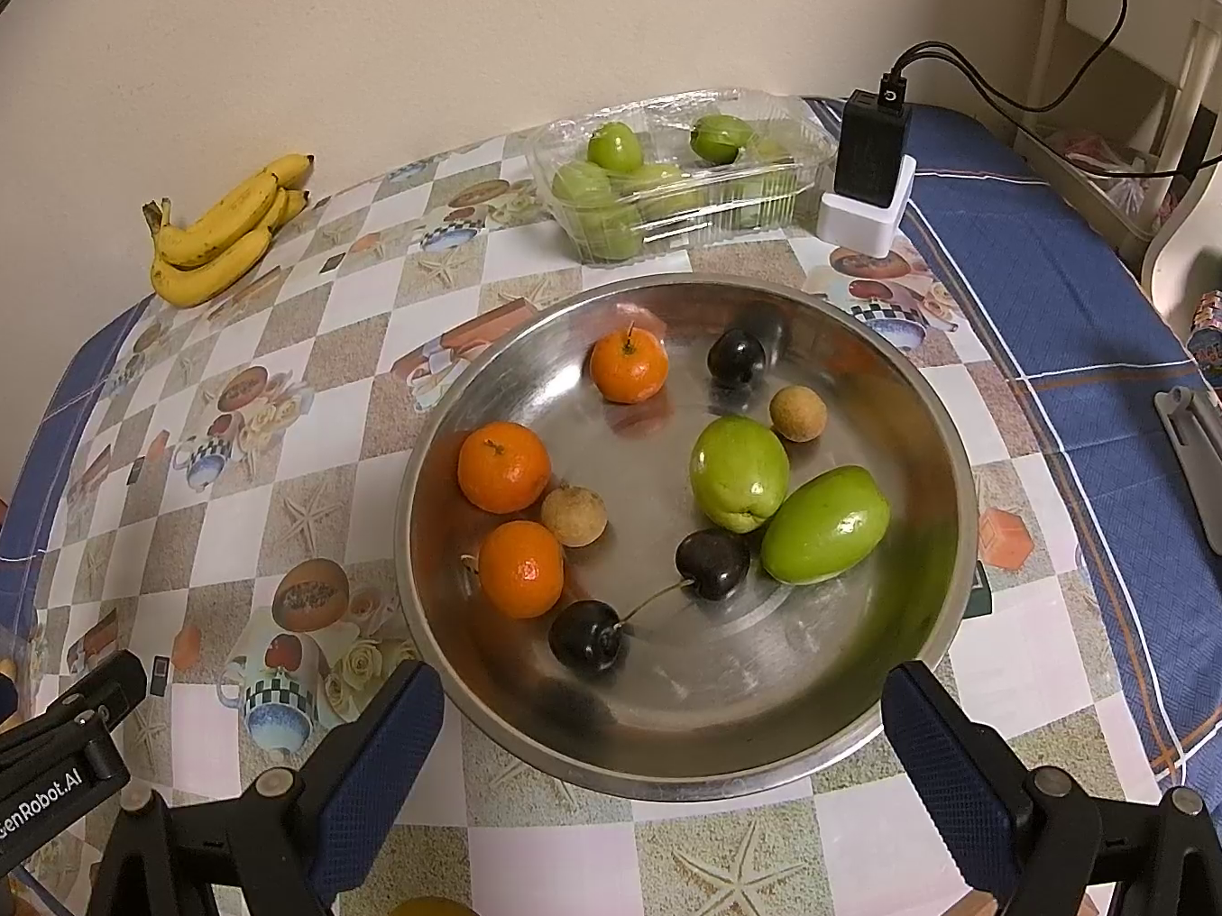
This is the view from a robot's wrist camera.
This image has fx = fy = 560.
Would it be wrong to call the green oval fruit @ <833, 520> the smaller one compared with the steel bowl @ <739, 695>?
no
At the same range, which of the green oval fruit @ <833, 520> or the steel bowl @ <739, 695> would return more points to a depth camera?
the steel bowl
Before grasping, the arm should get the green oval fruit @ <833, 520> into the image centre. Should the camera yaw right or left?
right
When adding a border on one side to centre the green oval fruit @ <833, 520>, which side gets the border, left or right?
right
